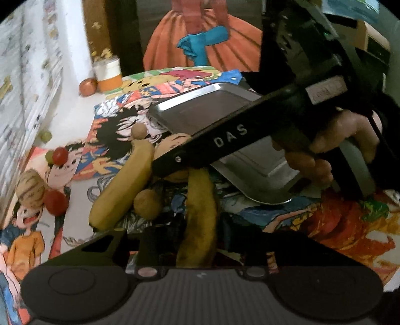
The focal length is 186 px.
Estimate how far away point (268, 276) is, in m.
0.054
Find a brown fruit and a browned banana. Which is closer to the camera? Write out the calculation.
Brown fruit: at (147, 204), depth ~ 16.0 cm
Browned banana: at (200, 215), depth ~ 13.3 cm
Depths: 13.3 < 16.0
Closer to the camera: browned banana
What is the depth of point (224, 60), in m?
0.793
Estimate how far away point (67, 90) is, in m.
0.409
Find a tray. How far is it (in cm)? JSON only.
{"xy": [200, 110], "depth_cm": 33.0}
